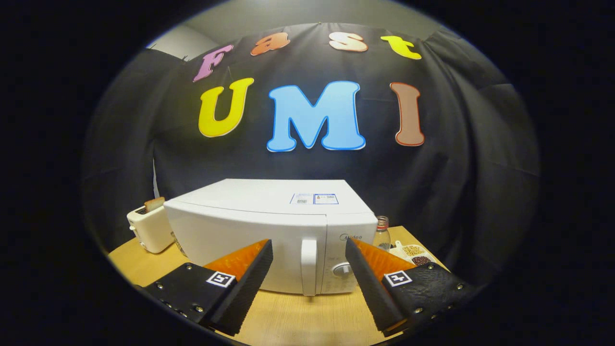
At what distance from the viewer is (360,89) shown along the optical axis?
0.478m

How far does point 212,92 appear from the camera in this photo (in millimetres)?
549

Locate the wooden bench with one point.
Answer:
[293,317]

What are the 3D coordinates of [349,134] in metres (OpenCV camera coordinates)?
(0.127, -0.177, 0.508)

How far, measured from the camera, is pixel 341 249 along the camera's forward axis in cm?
18.6

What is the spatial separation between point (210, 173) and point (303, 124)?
1.541ft

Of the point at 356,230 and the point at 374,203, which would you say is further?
the point at 374,203

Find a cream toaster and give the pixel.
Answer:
(148,230)

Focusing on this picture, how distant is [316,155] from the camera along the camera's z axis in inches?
21.05

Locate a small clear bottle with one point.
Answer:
[382,233]

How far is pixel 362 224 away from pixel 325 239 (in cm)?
5.0

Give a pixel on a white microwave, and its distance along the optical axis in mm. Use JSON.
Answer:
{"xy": [250, 230], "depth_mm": 181}

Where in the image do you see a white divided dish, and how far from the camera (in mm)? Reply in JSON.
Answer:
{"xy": [414, 253], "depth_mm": 333}

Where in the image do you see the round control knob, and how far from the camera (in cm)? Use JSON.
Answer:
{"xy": [342, 269], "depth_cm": 19.5}

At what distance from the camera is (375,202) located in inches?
21.18

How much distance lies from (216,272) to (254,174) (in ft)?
1.777

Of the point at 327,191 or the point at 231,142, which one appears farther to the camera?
the point at 231,142

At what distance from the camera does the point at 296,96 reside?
1.670 feet

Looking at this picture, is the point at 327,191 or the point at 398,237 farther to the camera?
the point at 398,237

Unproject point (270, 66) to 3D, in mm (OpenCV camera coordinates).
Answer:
(-183, -578, 508)

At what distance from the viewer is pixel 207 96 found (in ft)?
1.816

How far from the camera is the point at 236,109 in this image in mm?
548

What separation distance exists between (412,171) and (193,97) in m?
1.132
